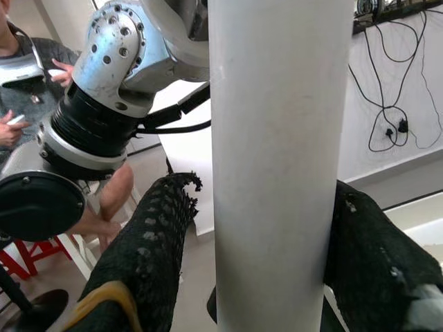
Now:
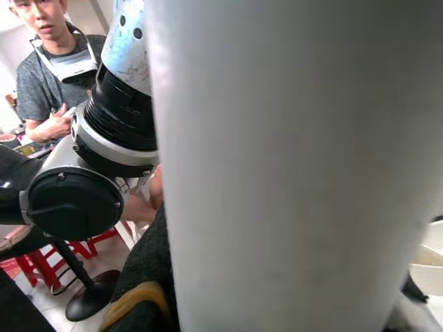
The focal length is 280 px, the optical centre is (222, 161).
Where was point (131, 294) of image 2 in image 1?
on the gripper
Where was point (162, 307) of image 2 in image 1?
on the gripper
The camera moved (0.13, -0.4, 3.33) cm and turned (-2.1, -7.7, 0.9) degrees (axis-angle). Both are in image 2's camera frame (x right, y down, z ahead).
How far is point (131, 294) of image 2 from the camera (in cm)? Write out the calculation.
In image 1: it moves with the camera, so can't triangulate
Estimated depth ≈ 6.3 cm
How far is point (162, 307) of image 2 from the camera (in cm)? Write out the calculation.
In image 1: it moves with the camera, so can't triangulate
Estimated depth ≈ 6.6 cm
